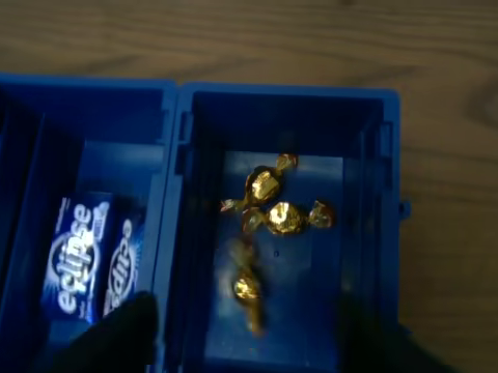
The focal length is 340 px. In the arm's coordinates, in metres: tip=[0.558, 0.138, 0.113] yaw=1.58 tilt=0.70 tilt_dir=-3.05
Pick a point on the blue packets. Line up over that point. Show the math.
Blue packets: at (91, 260)
Going straight down, the gripper lands at: (263, 275)
Gap right in the picture: about -0.101 m
Gap up in the picture: about 0.006 m
Picture right, in the arm's axes = (cos(yaw), sin(yaw)) = (cos(1.58), sin(1.58)) = (-0.009, 1.000)
Picture up, in the arm's axes = (-sin(yaw), cos(yaw)) = (-1.000, -0.009)
Move = gap right * picture right + gap up * picture up = -0.101 * (-0.009, 1.000) + 0.006 * (-1.000, -0.009) = (-0.005, -0.101) m
Target = tip + move = (0.558, 0.138) + (-0.005, -0.101) = (0.553, 0.037) m
Length of the move = sqrt((-0.005)^2 + (-0.101)^2) = 0.101 m
Already lined up (within 0.02 m)? 0.101 >= 0.02, so no
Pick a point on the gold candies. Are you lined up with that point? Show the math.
Gold candies: at (276, 209)
Going straight down, the gripper lands at: (263, 275)
Gap right in the picture: about 0.007 m
Gap up in the picture: about 0.042 m
Picture right, in the arm's axes = (cos(yaw), sin(yaw)) = (cos(1.58), sin(1.58)) = (-0.009, 1.000)
Picture up, in the arm's axes = (-sin(yaw), cos(yaw)) = (-1.000, -0.009)
Move = gap right * picture right + gap up * picture up = 0.007 * (-0.009, 1.000) + 0.042 * (-1.000, -0.009) = (-0.042, 0.007) m
Target = tip + move = (0.558, 0.138) + (-0.042, 0.007) = (0.516, 0.145) m
Length of the move = sqrt((-0.042)^2 + 0.007^2) = 0.043 m
Lined up (within 0.02 m)? 0.043 >= 0.02, so no
